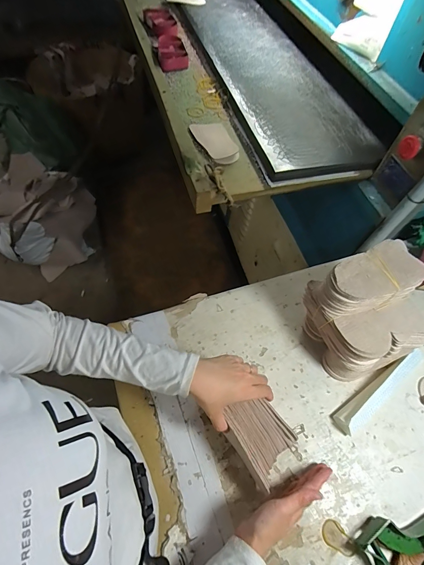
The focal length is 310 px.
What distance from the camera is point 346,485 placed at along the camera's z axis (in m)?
0.469

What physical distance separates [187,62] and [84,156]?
0.919 metres

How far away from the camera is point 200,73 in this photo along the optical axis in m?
0.870

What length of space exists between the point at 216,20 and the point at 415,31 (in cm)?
65.3

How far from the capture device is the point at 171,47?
891 millimetres

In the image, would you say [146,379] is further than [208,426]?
No

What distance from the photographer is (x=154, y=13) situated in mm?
996

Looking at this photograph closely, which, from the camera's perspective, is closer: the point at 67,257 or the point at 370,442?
the point at 370,442

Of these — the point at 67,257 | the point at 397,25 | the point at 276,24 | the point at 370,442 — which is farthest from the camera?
the point at 67,257

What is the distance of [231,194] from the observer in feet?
2.080

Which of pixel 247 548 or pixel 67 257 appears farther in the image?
pixel 67 257

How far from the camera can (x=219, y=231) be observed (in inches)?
66.54

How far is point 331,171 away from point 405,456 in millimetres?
546

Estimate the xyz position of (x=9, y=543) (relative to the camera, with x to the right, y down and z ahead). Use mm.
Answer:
(-114, 147, 170)

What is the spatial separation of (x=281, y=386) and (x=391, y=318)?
0.688 feet

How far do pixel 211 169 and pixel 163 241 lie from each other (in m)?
1.075

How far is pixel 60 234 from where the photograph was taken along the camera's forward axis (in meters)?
1.536

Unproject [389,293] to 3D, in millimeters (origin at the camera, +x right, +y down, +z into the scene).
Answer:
(262, 17, 463)

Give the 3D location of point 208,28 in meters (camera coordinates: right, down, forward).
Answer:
(-0.010, -0.778, 0.966)

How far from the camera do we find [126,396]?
51.8 cm

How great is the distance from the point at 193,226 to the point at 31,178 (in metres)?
0.831

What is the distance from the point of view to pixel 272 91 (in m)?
0.799

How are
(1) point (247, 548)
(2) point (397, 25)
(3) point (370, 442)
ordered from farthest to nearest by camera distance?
(2) point (397, 25), (3) point (370, 442), (1) point (247, 548)
